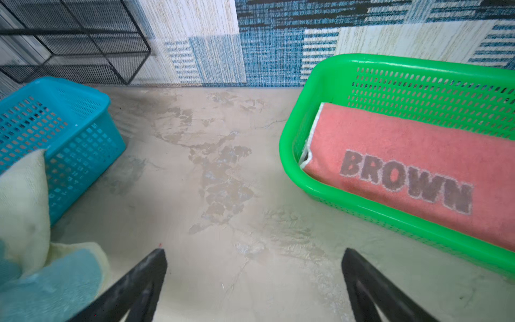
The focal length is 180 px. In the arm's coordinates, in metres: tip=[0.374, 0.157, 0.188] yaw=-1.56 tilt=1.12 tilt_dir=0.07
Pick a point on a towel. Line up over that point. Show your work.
Towel: at (438, 172)
Spot straight below the gripper: (270, 288)
Offset right in the image ≈ 0.221 m
Offset up in the image ≈ 0.106 m
Image right, in the arm's axes = (cos(yaw), sin(yaw)) = (cos(-1.56), sin(-1.56)) = (0.011, -1.000)
Image up, in the arm's axes = (-sin(yaw), cos(yaw)) = (1.000, 0.011)
Move = offset right · image right + offset up · image up = 0.221 · (0.011, -1.000) + 0.106 · (1.000, 0.011) = (0.108, -0.220) m
New position = tip + move = (0.374, 0.157) + (0.108, -0.220) = (0.482, -0.063) m
Distance to move = √(0.108² + (-0.220)²) = 0.245 m
Lined up before the move (within 0.02 m)? 0.245 ≥ 0.02, so no
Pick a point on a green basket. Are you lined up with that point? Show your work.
Green basket: at (462, 96)
Spot straight below the gripper: (270, 288)
Offset right in the image ≈ 0.313 m
Offset up in the image ≈ 0.221 m
Image right, in the arm's axes = (cos(yaw), sin(yaw)) = (cos(-1.56), sin(-1.56)) = (0.011, -1.000)
Image up, in the arm's axes = (-sin(yaw), cos(yaw)) = (1.000, 0.011)
Move = offset right · image right + offset up · image up = 0.313 · (0.011, -1.000) + 0.221 · (1.000, 0.011) = (0.224, -0.311) m
New position = tip + move = (0.374, 0.157) + (0.224, -0.311) = (0.598, -0.154) m
Distance to move = √(0.224² + (-0.311)²) = 0.383 m
Lined up (within 0.02 m)? 0.383 ≥ 0.02, so no
